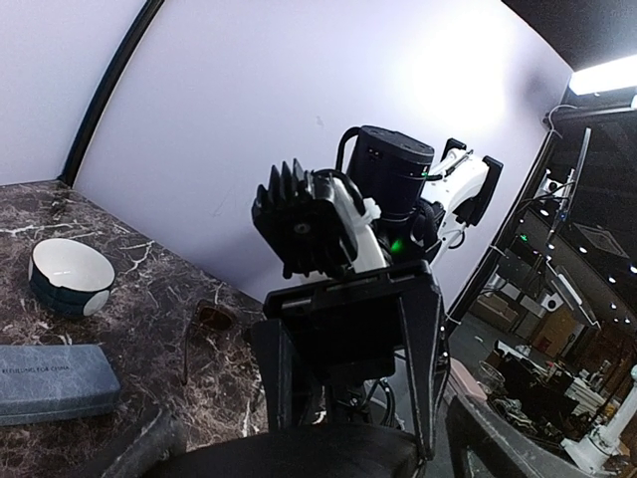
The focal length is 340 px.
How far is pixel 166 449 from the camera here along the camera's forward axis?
0.09 metres

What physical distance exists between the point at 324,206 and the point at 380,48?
682mm

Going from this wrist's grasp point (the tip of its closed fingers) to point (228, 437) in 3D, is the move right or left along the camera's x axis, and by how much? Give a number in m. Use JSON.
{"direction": "left", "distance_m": 0.092}

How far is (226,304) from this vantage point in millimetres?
612

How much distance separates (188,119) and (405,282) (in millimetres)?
688

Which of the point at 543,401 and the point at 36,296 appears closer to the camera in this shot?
the point at 36,296

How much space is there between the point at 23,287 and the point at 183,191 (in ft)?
1.48

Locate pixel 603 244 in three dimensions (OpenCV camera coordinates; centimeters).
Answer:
(411.8, 5.7, 356.1)

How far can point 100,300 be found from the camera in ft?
1.10

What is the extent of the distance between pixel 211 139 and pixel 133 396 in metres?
0.56

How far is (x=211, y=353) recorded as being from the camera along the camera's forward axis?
45.5cm

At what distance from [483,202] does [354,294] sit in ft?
1.26

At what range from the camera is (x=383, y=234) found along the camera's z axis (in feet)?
0.83

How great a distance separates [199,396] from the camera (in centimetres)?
36.1

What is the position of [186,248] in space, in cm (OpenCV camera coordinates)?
(-28.3, 1.8, 75.1)

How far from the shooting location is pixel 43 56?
0.43 meters

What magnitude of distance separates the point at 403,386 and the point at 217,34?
875 millimetres

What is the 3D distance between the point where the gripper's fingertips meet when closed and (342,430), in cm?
2.2

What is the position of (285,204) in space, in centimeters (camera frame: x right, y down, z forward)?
(-1.0, -1.4, 13.4)

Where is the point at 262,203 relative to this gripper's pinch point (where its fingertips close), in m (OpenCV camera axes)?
(-0.022, -0.069, 0.045)

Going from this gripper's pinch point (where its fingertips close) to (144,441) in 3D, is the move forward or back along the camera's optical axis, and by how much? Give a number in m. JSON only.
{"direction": "back", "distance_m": 0.018}

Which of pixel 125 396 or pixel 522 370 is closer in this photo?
pixel 125 396

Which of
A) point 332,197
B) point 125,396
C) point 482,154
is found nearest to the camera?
point 332,197

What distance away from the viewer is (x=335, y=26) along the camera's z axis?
25.67 inches

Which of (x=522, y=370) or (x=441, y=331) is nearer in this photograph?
(x=441, y=331)

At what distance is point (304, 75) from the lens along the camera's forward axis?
68.1 centimetres

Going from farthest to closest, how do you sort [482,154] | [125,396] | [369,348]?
1. [482,154]
2. [125,396]
3. [369,348]
